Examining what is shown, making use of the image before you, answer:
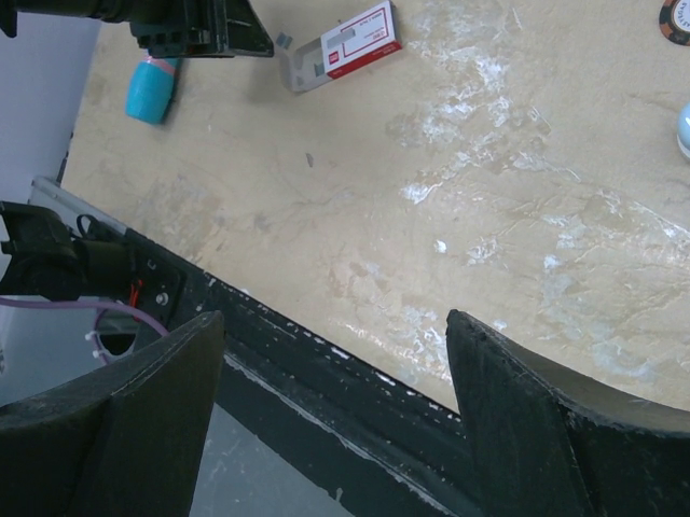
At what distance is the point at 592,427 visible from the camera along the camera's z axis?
0.065m

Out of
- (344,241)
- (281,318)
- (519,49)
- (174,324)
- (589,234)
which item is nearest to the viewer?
(589,234)

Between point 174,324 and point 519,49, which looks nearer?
point 519,49

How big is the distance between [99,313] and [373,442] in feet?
1.261

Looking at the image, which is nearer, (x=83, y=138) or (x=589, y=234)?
(x=589, y=234)

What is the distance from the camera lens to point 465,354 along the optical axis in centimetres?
12.9

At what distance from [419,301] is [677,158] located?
18.4cm

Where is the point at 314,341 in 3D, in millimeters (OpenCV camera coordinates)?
(-27, 72, 402)

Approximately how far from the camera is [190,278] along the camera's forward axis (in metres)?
0.496

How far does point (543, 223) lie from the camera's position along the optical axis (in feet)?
1.026

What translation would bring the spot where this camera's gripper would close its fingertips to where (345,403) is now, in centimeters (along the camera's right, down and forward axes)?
(0.5, 9.0, 23.1)

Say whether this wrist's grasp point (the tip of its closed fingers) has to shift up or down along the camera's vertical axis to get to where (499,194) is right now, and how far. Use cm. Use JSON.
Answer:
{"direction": "up", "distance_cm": 7.3}

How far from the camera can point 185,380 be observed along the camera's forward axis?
0.368 ft

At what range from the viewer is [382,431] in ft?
1.177

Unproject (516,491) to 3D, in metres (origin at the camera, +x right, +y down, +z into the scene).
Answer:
(0.034, 0.046, 0.092)

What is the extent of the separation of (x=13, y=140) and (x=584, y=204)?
2.419ft

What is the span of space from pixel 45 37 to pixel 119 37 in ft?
0.420

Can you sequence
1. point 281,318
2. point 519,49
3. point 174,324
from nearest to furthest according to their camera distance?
point 519,49
point 281,318
point 174,324

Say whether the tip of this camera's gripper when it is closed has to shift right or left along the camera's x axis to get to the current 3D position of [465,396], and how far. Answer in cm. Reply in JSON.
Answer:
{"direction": "right", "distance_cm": 3.8}

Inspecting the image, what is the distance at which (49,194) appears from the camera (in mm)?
678

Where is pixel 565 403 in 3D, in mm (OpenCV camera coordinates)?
(37, 24, 78)

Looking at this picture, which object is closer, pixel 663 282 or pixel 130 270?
pixel 663 282

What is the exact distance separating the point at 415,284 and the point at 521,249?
0.081 m

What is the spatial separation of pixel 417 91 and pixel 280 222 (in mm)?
167

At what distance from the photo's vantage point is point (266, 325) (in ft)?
1.417

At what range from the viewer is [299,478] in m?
0.393

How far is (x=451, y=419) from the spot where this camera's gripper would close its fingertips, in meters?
0.220
